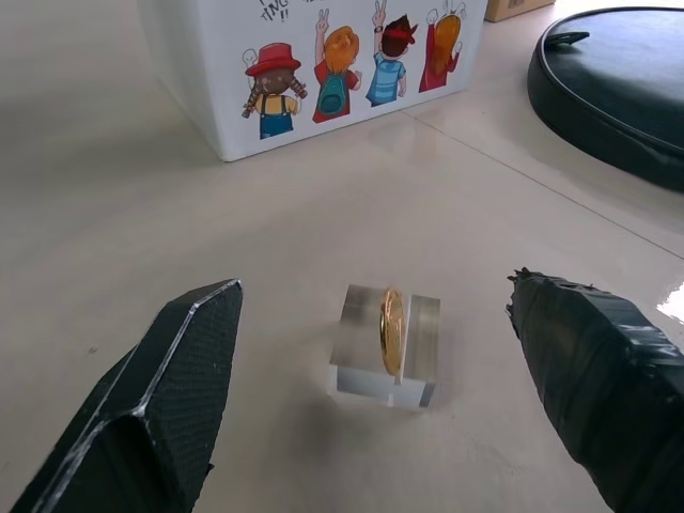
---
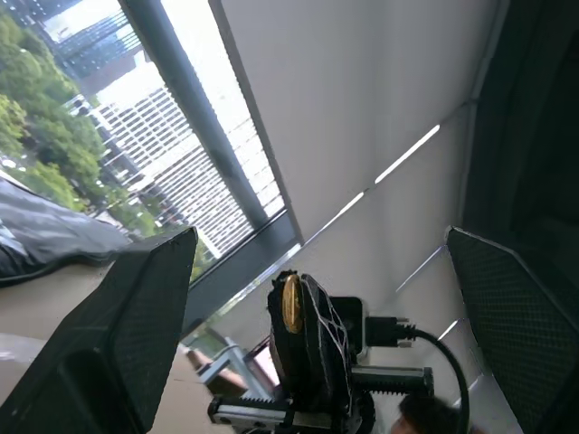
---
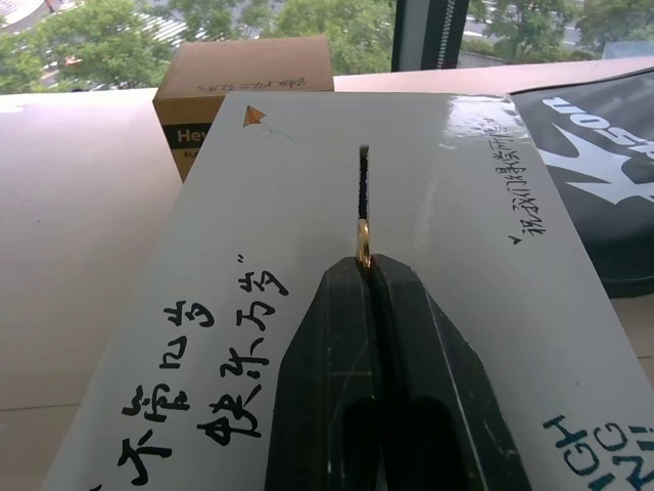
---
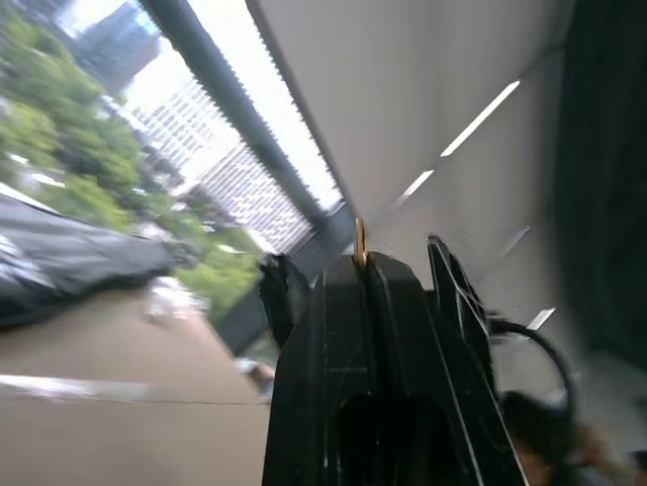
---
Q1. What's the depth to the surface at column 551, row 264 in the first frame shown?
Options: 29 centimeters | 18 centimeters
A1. 18 centimeters

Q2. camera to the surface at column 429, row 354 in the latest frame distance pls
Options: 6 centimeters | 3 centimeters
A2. 6 centimeters

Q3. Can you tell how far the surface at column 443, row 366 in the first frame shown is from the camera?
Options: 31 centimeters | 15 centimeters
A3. 15 centimeters

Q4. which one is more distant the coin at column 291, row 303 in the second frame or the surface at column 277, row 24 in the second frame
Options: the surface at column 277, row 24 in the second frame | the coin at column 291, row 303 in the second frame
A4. the surface at column 277, row 24 in the second frame

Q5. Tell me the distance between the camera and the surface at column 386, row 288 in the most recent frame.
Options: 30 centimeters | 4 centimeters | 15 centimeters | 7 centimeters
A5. 7 centimeters

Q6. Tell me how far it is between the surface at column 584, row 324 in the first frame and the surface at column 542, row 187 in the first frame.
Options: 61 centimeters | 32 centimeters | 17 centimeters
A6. 17 centimeters

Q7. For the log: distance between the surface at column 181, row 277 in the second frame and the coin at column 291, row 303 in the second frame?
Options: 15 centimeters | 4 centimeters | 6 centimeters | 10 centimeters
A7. 6 centimeters

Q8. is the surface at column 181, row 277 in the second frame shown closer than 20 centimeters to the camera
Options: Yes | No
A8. Yes

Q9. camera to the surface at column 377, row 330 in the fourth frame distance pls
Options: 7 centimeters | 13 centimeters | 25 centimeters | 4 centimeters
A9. 7 centimeters

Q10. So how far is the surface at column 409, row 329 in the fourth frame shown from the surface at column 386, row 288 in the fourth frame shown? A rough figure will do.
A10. 1 centimeter

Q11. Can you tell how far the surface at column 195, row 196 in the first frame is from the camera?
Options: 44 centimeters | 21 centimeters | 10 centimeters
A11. 21 centimeters

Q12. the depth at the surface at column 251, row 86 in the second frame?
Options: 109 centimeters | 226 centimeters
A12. 109 centimeters

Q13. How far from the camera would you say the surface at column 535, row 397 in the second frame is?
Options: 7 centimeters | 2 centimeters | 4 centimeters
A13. 7 centimeters

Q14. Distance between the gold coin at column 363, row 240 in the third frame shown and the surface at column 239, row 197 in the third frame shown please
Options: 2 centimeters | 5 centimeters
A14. 5 centimeters

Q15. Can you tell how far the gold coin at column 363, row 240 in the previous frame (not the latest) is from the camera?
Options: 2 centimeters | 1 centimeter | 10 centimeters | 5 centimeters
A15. 10 centimeters

